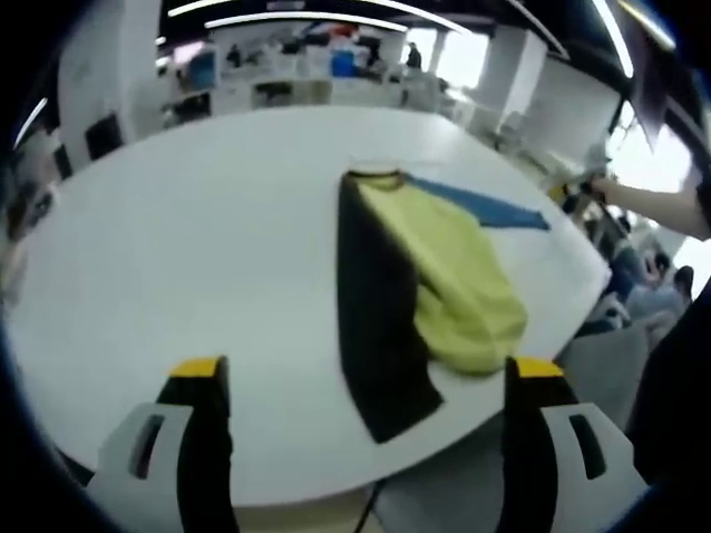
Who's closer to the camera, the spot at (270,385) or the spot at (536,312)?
The spot at (270,385).
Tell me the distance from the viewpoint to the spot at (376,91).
1.952 meters.
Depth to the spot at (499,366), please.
0.249 meters.
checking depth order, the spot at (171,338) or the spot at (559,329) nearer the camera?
The spot at (171,338).
